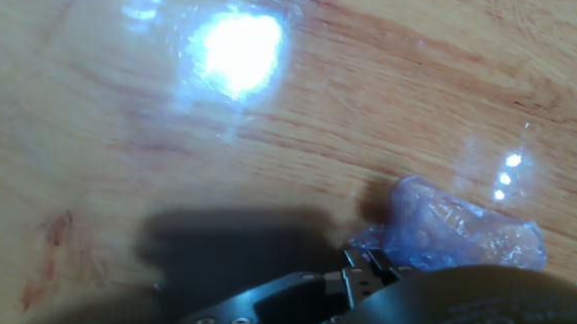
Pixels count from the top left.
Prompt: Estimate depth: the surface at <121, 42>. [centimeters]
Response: 22.1 centimeters

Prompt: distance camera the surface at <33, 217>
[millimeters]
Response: 220 millimeters

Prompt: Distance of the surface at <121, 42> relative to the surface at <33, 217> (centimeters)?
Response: 9.4 centimeters

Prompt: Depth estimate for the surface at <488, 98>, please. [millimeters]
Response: 256 millimeters

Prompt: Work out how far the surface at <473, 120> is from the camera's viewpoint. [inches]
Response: 10.1 inches

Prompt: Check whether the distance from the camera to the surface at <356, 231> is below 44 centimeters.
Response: yes

